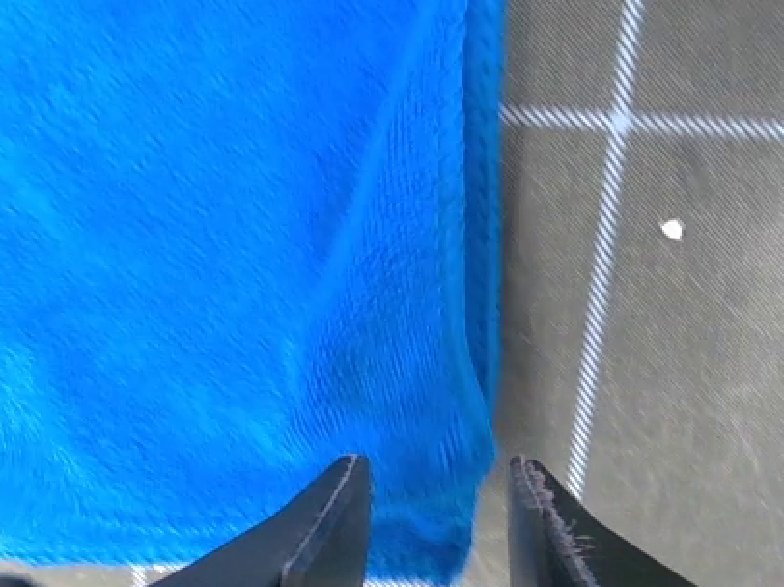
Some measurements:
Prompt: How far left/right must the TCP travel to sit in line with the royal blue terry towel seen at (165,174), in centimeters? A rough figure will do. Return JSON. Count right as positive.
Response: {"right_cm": -5}

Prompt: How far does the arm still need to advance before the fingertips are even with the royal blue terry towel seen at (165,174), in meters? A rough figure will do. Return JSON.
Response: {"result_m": 0.05}

